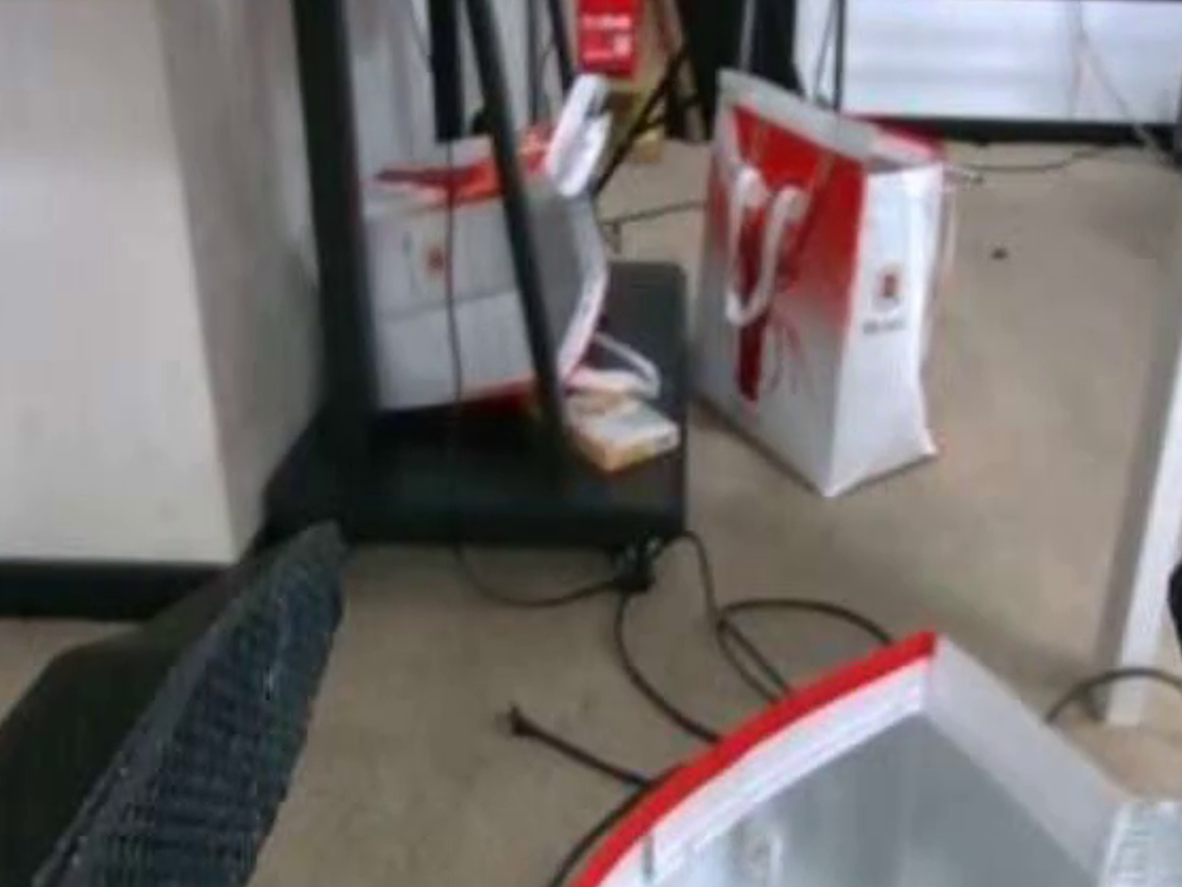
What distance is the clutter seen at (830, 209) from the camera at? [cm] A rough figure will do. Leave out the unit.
111
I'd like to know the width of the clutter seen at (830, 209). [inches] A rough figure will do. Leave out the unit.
12
